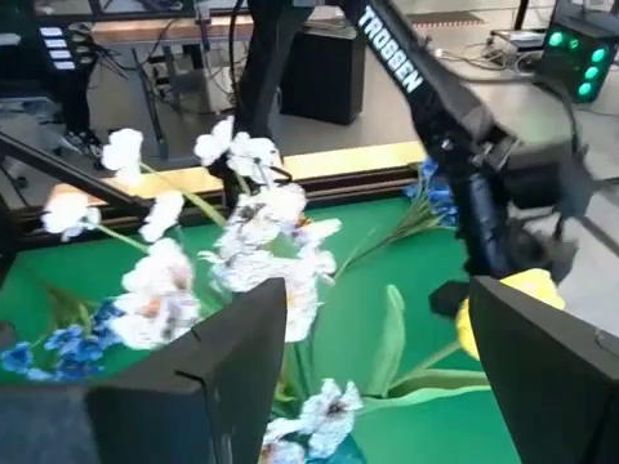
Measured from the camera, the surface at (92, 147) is 239 centimeters away.
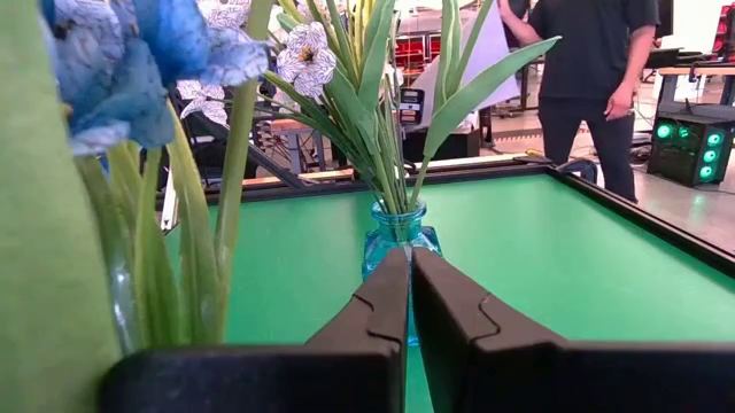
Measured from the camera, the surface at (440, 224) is 57 centimeters away.
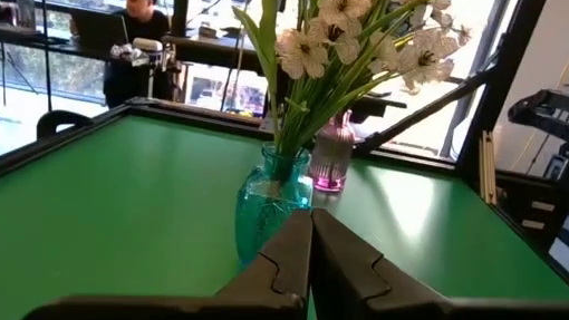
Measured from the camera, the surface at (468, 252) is 50 centimeters away.
